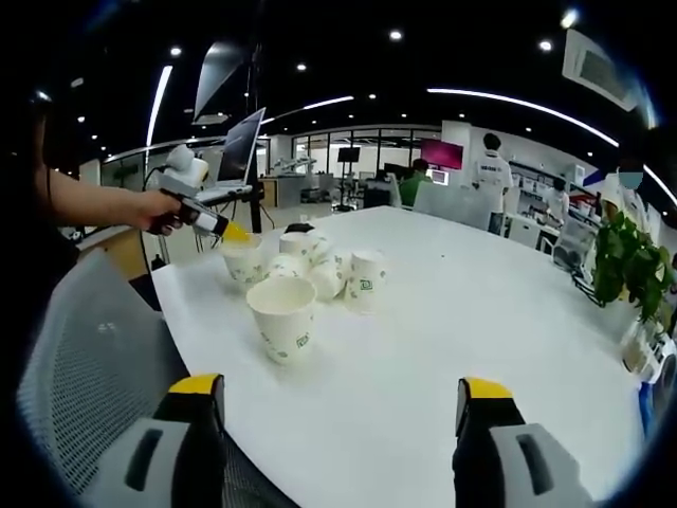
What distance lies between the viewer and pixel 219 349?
248 millimetres

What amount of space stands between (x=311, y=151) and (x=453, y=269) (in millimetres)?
5840

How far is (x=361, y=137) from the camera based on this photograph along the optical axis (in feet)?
16.385

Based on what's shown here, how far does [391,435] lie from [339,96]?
4938 millimetres

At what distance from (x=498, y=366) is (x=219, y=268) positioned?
559mm

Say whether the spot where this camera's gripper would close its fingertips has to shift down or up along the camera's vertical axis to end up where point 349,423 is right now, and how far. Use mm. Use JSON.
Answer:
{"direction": "down", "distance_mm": 86}

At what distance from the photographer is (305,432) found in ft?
0.540

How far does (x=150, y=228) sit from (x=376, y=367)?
399mm

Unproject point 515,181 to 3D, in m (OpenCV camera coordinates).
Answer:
(3.673, -1.898, 3.270)

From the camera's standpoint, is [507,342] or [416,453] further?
[507,342]

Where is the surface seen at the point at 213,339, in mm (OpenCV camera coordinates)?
(-173, 91, 263)

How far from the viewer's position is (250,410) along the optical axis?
0.179 m

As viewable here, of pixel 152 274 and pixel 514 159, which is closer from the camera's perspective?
pixel 152 274

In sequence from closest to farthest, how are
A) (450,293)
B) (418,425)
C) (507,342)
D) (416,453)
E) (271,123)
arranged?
(416,453) < (418,425) < (507,342) < (450,293) < (271,123)

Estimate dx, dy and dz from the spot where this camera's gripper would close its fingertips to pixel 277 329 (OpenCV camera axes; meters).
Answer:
(-0.070, 0.000, 0.078)

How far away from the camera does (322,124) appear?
4.954 m

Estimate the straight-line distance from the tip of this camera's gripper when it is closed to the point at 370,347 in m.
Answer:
0.152

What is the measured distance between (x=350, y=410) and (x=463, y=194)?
1182 mm

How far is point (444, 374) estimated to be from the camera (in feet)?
0.745

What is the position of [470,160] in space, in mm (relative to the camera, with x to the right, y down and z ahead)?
(2932, -2513, 3903)

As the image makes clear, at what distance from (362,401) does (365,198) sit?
466.1 cm

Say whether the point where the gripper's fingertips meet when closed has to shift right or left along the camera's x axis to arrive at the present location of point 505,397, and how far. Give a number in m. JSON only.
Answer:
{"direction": "right", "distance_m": 0.062}

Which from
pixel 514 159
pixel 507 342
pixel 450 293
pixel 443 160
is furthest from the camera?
pixel 514 159

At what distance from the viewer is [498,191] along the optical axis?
5.779ft

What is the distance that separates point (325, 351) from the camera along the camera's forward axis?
0.264 metres

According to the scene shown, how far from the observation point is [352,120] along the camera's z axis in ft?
15.841

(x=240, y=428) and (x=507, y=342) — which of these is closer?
(x=240, y=428)
